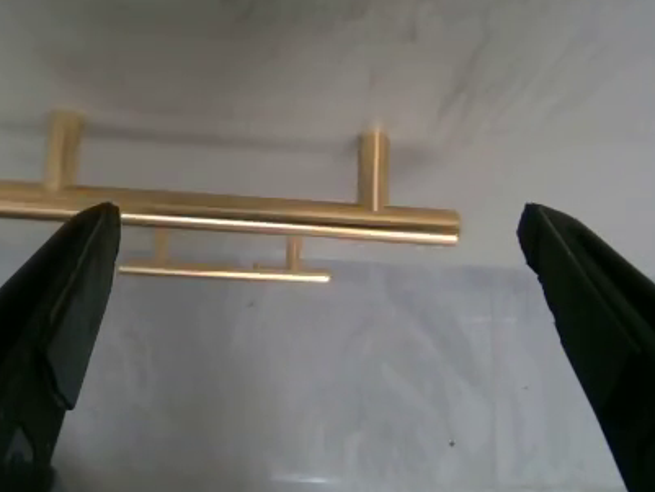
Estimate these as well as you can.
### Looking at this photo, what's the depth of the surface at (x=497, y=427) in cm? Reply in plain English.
It's 58.3 cm away.

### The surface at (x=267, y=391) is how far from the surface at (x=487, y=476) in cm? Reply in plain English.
It's about 24.4 cm.

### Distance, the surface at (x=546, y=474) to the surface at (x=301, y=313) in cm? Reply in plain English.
That's roughly 30.6 cm.

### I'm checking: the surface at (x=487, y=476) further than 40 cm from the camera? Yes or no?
Yes.

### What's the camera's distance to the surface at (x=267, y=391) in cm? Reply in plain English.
Looks like 54.9 cm.

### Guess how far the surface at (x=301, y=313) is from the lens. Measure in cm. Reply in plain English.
Somewhere near 56.9 cm.

